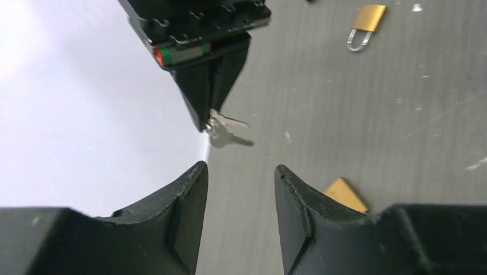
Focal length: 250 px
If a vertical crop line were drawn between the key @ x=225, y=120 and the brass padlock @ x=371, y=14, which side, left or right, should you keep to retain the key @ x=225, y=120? left
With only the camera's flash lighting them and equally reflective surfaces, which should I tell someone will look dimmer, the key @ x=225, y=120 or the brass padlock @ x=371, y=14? the brass padlock
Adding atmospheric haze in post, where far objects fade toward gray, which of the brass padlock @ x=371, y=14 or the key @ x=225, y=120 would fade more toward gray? the brass padlock
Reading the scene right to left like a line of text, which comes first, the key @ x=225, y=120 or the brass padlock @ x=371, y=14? the brass padlock
